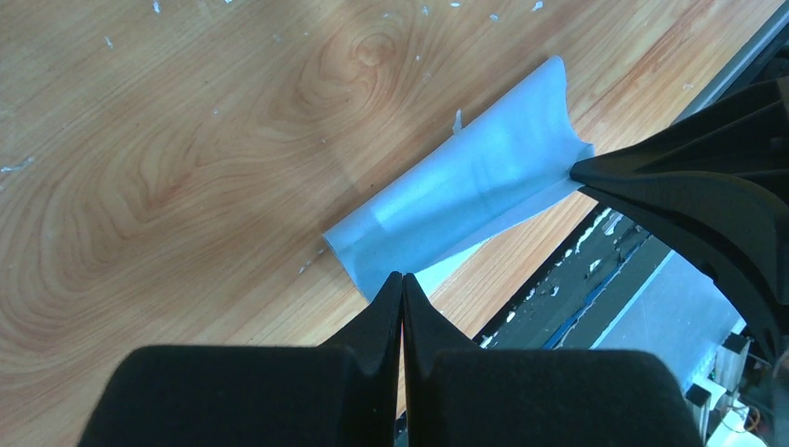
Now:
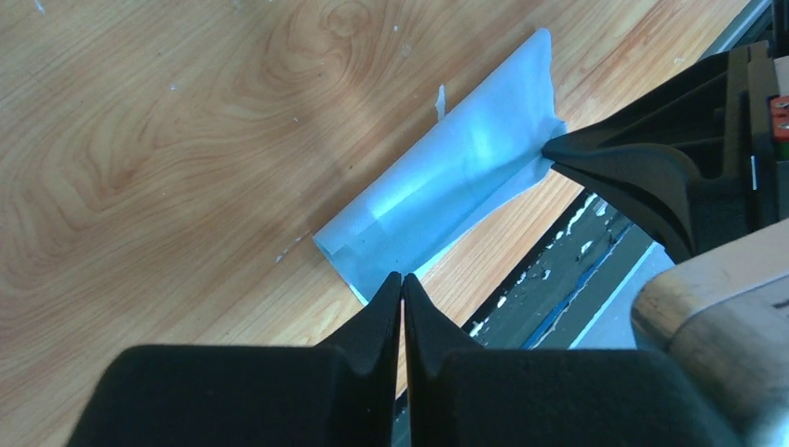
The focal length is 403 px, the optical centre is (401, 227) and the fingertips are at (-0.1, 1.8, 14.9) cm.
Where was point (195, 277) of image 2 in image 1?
[225, 284]
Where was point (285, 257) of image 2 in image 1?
[307, 268]
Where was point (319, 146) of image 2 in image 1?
[343, 165]
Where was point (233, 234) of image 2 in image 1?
[261, 245]
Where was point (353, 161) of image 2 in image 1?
[373, 180]
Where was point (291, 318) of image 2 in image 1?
[311, 326]
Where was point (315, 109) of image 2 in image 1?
[342, 131]
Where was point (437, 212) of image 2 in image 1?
[445, 222]
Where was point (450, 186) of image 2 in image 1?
[460, 200]
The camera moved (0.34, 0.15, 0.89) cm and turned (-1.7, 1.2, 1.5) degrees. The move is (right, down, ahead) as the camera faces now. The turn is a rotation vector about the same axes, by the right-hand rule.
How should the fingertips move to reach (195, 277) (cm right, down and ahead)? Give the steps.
Same point in image 1: (225, 284)
Lens distortion: small
Corrected for the turn = (225, 284) rotated by (1.7, -1.2, -1.5) degrees = (217, 277)
Parallax in x = 217 − 195 = 22 px
Pixels from centre = 217 − 401 = -184 px
Depth = (focal length × move right − pixels from centre × move ahead) ÷ parallax = (403 × 0.34 − (-184) × 0.89) ÷ 22 = (137.02 − (-163.76)) ÷ 22 = 300.78 ÷ 22 = 13.7 cm
Right of the camera = (x − centre x) × depth ÷ focal length = (195 − 401) × 13.7 ÷ 403 = -7.0 cm
Down from the camera = (y − centre y) × depth ÷ focal length = (277 − 227) × 13.7 ÷ 403 = 1.7 cm
From the fingertips = (right, down, depth) − fingertips = (-7.0, 1.7, 13.7) − (-0.1, 1.8, 14.9) = (-6.9, -0.1, -1.2) cm
Is that point where the fingertips would close? no
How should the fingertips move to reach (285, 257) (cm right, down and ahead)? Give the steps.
Same point in image 1: (307, 268)
Lens distortion: small, but the point shifts too little to triangulate reliably
Estimated depth ≈ 14.7 cm
Right of the camera = (x − centre x) × depth ÷ focal length = (285 − 401) × 14.7 ÷ 403 = -4.2 cm
Down from the camera = (y − centre y) × depth ÷ focal length = (257 − 227) × 14.7 ÷ 403 = 1.1 cm
From the fingertips = (right, down, depth) − fingertips = (-4.2, 1.1, 14.7) − (-0.1, 1.8, 14.9) = (-4.1, -0.7, -0.2) cm
Is that point where the fingertips would close? maybe
